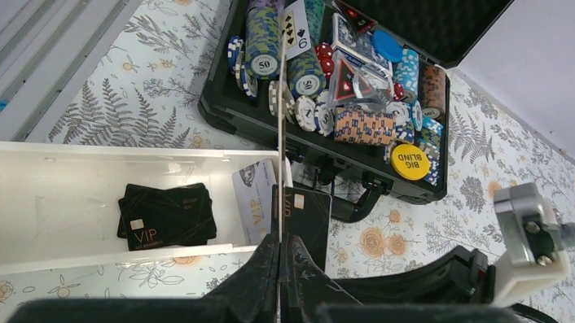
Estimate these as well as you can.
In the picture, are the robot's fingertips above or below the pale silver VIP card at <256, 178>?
below
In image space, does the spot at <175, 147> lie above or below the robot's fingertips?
above
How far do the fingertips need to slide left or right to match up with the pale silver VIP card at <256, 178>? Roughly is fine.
3 cm left
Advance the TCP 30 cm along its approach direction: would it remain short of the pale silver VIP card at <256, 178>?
no
